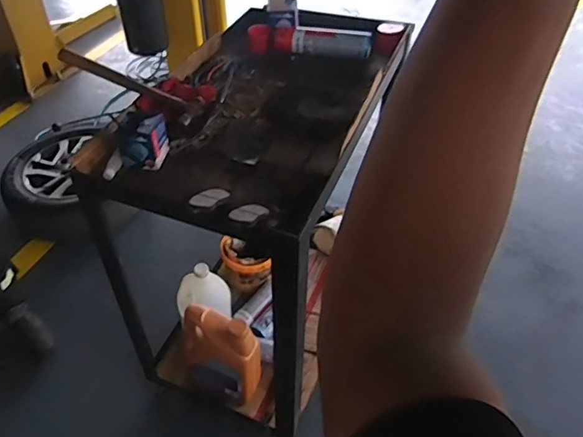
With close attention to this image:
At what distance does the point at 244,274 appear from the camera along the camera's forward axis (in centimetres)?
150.1

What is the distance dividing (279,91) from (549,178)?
136.2cm

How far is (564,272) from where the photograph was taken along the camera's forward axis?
1709mm

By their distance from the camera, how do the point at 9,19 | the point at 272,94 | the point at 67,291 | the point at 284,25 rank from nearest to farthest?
1. the point at 272,94
2. the point at 284,25
3. the point at 67,291
4. the point at 9,19

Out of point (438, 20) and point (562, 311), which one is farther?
point (562, 311)

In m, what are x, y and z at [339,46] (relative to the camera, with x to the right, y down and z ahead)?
(0.111, -0.417, 1.206)

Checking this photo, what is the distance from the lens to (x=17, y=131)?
2.211m

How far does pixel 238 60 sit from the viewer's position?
1.184m

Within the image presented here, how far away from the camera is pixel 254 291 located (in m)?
1.545

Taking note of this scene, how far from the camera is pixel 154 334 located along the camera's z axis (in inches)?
54.24

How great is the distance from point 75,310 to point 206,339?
59.3 centimetres

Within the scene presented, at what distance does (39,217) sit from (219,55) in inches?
37.87

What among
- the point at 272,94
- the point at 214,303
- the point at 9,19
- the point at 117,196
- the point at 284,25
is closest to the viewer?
the point at 117,196

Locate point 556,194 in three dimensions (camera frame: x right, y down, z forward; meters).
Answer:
(0.973, -0.093, 1.958)

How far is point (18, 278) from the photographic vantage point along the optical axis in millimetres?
1428

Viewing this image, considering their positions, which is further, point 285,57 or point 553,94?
point 553,94

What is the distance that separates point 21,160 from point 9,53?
0.833 m

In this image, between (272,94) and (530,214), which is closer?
(272,94)

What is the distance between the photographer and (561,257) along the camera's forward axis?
5.745ft

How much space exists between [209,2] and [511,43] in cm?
189.9

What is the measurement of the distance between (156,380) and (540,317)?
1143mm

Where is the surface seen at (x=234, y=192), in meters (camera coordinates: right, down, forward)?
(-0.102, -0.046, 0.863)

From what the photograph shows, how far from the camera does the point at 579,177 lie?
6.667ft
